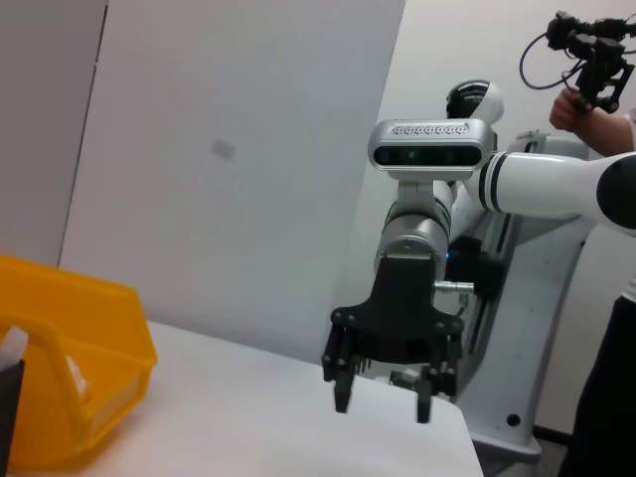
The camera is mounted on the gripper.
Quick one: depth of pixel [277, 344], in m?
The camera is 0.889 m from pixel [277, 344].
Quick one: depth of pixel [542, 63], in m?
The camera is 2.483 m from pixel [542, 63].
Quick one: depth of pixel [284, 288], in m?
The camera is 0.879 m from pixel [284, 288].
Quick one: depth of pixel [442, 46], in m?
The camera is 2.488 m from pixel [442, 46].
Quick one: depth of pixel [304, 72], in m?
The camera is 0.843 m from pixel [304, 72].
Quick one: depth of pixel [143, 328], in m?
The camera is 0.557 m from pixel [143, 328].
